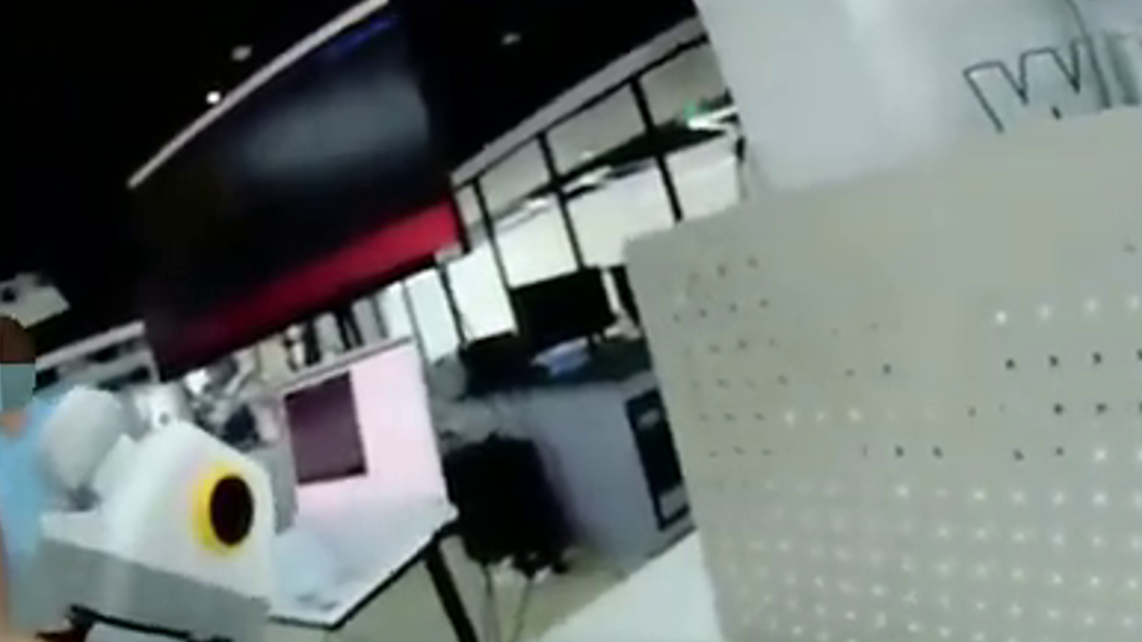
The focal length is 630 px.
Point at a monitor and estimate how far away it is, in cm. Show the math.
Pixel: (566, 309)
Endpoints: (519, 321), (608, 298)
Span in the image = sqrt((608 - 519)^2 + (321 - 298)^2) = 92 px
True span: about 47.3 cm
Depth = focal length * true span / span in the image = 630 * 47.3 / 92 = 323.9 cm
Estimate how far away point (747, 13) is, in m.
2.335
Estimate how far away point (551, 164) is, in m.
4.591
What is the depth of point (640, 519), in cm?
254.3
